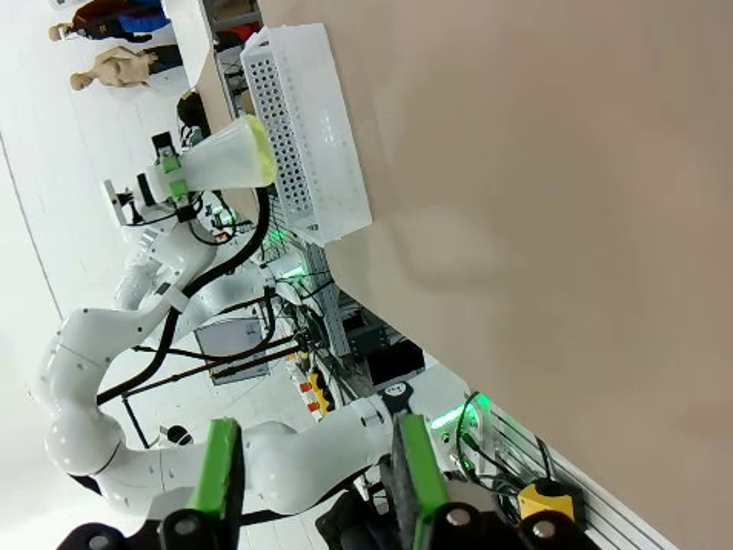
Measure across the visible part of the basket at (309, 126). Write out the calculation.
True size ≈ 27.4 cm
Edges: (278, 27), (336, 238)
Size in pixels = √((336 − 278)² + (238 − 27)²) = 219 px
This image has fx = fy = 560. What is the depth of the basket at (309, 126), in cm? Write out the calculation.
Depth = focal length × true size / size in pixels = 560 × 27.4 / 219 = 70.1 cm
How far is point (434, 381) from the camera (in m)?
0.909
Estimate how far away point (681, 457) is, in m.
0.282
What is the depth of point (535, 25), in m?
0.298
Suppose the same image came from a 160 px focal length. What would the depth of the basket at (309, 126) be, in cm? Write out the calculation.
Depth = focal length × true size / size in pixels = 160 × 27.4 / 219 = 20.0 cm
